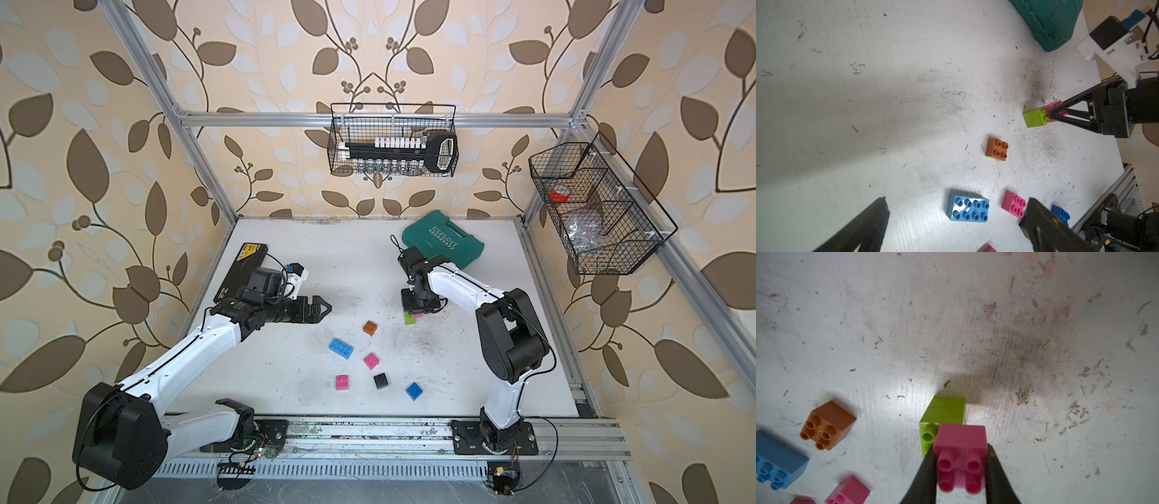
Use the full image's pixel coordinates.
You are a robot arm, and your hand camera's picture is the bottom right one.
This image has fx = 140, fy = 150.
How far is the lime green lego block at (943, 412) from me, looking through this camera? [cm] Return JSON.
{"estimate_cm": 11.9}
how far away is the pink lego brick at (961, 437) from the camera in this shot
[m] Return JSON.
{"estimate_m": 0.086}
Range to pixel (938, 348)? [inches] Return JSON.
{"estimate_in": 4.9}
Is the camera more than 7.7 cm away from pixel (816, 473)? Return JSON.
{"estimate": true}
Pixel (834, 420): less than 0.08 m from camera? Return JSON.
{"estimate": false}
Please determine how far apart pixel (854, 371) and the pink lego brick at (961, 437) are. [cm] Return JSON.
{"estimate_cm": 12.0}
